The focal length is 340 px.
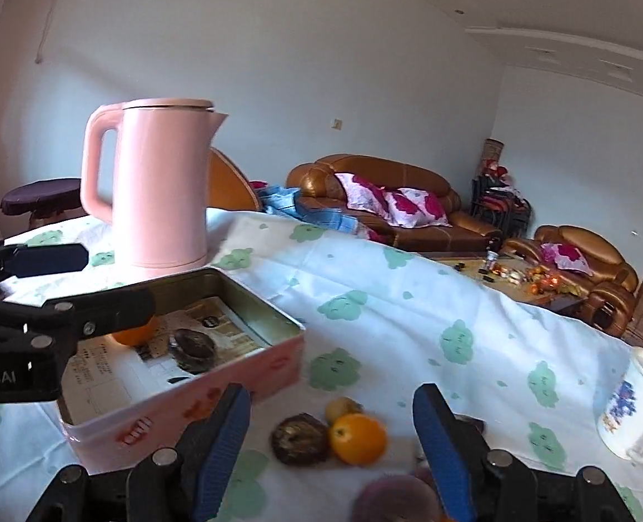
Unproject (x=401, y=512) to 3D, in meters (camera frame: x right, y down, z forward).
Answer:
(0.038, 0.119, 0.128)

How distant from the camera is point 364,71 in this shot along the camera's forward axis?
283.0 cm

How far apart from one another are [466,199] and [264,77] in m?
3.011

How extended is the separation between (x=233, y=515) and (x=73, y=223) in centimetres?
53.0

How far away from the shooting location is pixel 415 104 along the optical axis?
327.5cm

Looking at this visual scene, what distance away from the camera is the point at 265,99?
2491mm

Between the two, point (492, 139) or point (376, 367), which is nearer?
point (376, 367)

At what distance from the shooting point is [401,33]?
9.275ft

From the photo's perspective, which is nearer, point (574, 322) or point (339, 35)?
point (574, 322)

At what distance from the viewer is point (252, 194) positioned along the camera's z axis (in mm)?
1376

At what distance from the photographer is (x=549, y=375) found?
326 mm

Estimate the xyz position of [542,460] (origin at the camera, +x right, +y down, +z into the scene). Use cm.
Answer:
(19.2, 16.6, 21.0)

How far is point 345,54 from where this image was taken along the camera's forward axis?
266.0 cm

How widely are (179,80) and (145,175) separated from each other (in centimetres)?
224.4

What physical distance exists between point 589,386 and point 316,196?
2400 millimetres

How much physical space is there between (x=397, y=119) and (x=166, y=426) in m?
3.541

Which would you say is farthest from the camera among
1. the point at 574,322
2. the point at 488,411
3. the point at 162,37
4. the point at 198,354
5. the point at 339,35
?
the point at 339,35

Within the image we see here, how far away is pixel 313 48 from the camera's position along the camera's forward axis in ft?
8.184

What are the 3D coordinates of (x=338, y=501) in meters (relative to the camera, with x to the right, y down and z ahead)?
(0.010, 0.148, 0.173)

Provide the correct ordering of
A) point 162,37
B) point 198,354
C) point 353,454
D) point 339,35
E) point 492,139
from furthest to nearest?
point 492,139 > point 339,35 > point 162,37 > point 198,354 > point 353,454

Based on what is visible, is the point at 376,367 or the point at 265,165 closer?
the point at 376,367

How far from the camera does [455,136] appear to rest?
376.3cm

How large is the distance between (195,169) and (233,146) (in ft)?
7.591
